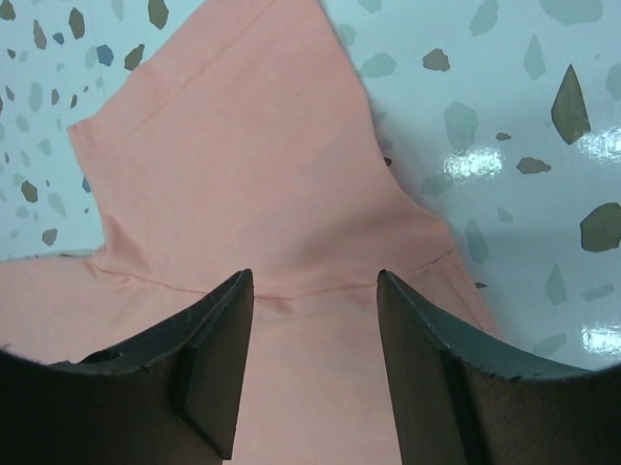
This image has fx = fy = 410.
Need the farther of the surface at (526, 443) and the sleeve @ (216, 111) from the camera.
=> I think the sleeve @ (216, 111).
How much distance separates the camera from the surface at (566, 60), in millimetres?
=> The camera is 144 mm from the surface at (566, 60).
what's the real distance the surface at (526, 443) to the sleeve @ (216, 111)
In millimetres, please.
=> ~204 mm
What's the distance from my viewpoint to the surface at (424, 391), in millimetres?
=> Maybe 84 mm.
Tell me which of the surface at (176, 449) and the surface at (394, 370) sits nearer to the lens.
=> Going with the surface at (176, 449).
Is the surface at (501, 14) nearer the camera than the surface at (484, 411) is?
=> no
